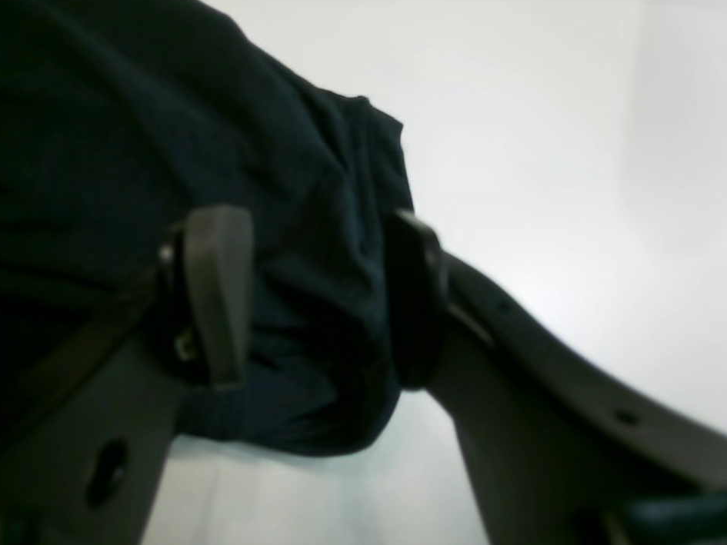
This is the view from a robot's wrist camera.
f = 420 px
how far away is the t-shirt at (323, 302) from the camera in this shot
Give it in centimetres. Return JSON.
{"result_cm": 15.4}
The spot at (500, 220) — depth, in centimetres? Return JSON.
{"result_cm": 22.2}
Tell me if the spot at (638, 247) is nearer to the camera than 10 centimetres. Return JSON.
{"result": false}
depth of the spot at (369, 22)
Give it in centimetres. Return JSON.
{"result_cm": 21.7}
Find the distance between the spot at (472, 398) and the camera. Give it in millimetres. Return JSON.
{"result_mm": 79}
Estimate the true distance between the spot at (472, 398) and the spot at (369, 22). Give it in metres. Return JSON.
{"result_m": 0.205}
